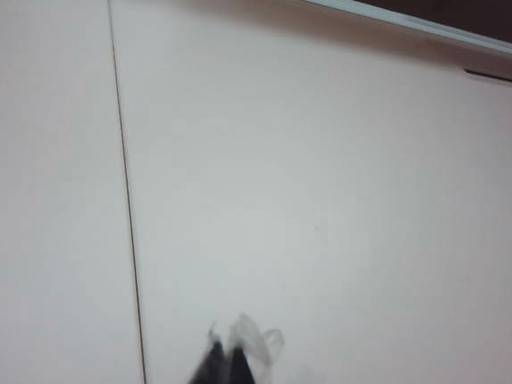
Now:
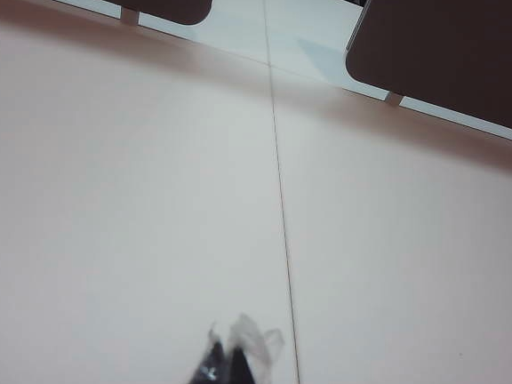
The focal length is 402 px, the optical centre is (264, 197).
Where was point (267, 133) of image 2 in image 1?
[101, 28]
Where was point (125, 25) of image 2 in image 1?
out of view
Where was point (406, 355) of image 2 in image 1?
[263, 237]
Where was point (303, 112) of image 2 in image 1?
[149, 2]
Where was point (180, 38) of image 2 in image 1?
out of view
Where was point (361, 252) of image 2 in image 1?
[217, 146]
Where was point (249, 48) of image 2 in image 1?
out of view
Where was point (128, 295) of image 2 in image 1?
out of view
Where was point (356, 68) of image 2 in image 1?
out of view
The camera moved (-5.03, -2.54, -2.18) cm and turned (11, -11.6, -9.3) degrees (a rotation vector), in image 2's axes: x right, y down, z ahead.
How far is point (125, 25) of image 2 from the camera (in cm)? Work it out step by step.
Same point in image 1: out of view, so can't triangulate
Depth by eye ≈ 54.3 cm
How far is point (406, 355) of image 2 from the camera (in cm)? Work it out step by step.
Same point in image 1: (263, 237)
Lens distortion: small
With the camera's turn undone = (263, 237) rotated by (-11, 11.6, 9.3) degrees = (333, 325)
Parallax in x = 333 − 406 = -73 px
Pixels from centre = 333 − 264 = 69 px
Depth = (focal length × move right − pixels from centre × move ahead) / parallax = (402 × (-5.03) − 69 × (-2.18)) / (-73) = (-2022.06 − (-150.42)) / (-73) = -1871.64 / (-73) = 25.6 cm
